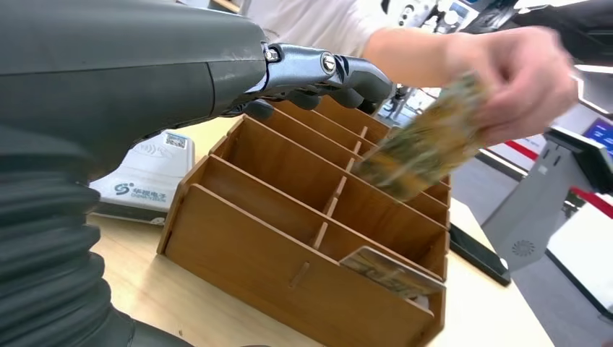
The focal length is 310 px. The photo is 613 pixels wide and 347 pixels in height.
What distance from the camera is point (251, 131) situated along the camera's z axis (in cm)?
25.5

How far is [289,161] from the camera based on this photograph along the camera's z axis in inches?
10.17
